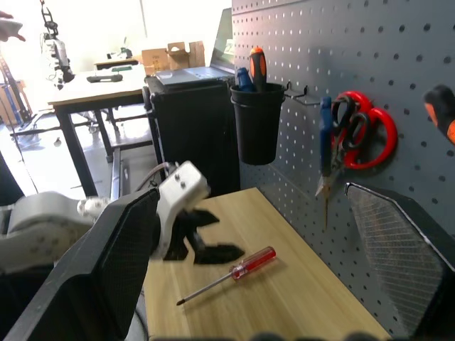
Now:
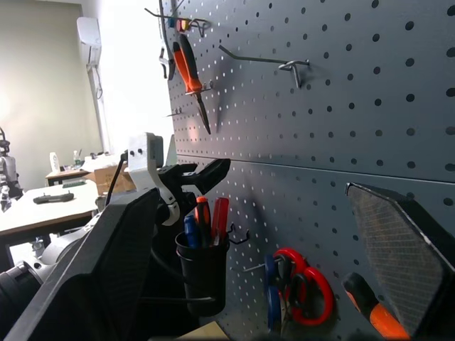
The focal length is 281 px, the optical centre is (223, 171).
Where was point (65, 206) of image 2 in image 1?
[115, 85]
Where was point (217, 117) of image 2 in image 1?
out of view
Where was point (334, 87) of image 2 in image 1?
out of view
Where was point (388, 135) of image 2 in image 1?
out of view
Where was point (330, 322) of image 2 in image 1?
[387, 162]
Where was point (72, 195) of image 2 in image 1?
[121, 76]
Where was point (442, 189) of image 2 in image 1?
out of view
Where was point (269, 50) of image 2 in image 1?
out of view
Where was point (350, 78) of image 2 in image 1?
out of view
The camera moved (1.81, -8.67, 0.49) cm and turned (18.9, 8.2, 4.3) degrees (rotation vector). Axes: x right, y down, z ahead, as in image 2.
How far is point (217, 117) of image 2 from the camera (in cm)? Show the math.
Same point in image 1: out of view, so can't triangulate
Depth ≈ 49.1 cm
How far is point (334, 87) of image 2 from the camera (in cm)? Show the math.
Same point in image 1: out of view, so can't triangulate
Depth ≈ 26.4 cm
